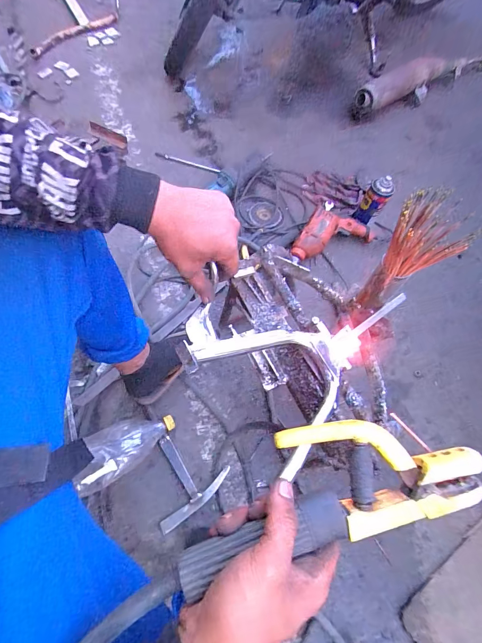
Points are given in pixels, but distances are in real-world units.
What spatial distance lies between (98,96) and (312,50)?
82.2cm

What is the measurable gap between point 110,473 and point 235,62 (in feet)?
4.633

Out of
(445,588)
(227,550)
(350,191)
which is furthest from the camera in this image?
(350,191)

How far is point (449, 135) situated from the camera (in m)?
1.130

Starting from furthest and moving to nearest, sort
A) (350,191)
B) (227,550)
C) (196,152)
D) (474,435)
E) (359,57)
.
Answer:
1. (359,57)
2. (196,152)
3. (350,191)
4. (474,435)
5. (227,550)

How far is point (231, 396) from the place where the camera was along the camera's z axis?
74.9 centimetres

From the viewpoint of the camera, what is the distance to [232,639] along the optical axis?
185 mm

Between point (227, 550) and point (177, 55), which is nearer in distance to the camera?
point (227, 550)

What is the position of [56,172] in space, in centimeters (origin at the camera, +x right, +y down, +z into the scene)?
(-15.3, -12.3, 27.2)

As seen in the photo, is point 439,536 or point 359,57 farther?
point 359,57

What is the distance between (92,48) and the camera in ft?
3.862

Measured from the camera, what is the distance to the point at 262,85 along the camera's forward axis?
4.249 ft

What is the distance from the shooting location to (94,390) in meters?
0.721

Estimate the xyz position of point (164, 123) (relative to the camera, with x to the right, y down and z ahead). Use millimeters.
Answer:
(-255, -658, 1090)

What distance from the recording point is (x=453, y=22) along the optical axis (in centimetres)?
124.7

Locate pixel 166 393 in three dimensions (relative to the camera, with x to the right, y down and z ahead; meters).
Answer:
(-0.165, 0.160, 0.728)

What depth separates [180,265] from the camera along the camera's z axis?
338 mm

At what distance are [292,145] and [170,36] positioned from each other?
55.5cm

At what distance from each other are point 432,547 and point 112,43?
1773mm

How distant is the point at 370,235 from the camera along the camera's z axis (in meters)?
0.914

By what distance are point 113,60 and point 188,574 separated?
1538 millimetres

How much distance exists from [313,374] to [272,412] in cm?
24.3

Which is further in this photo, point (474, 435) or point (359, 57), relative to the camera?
point (359, 57)
